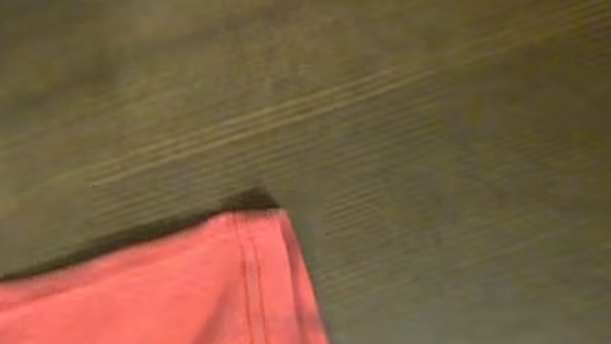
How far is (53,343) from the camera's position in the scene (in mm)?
216

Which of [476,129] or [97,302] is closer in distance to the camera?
[97,302]

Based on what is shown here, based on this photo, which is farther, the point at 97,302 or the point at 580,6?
the point at 580,6

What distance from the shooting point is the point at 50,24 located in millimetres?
233

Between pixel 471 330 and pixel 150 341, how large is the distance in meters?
0.118

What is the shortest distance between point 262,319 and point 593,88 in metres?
0.154

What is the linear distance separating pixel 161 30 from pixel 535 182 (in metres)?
0.156

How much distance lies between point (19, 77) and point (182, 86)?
2.69 inches

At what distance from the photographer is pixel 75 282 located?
0.220 meters

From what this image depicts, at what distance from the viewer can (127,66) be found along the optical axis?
0.233 metres

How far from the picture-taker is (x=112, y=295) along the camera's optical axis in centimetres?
22.0

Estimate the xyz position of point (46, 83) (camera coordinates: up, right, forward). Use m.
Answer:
(0.036, -0.106, 0.229)

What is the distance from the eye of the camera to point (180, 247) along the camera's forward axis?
0.738ft

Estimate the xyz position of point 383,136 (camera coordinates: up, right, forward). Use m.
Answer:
(0.014, 0.029, 0.237)

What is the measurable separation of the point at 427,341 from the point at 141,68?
5.95 inches

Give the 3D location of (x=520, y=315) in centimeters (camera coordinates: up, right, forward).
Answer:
(-5.2, 7.6, 23.3)

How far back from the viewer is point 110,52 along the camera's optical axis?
233 millimetres

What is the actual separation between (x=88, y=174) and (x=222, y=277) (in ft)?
0.218

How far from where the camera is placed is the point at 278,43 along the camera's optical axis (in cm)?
23.9

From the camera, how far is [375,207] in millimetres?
233
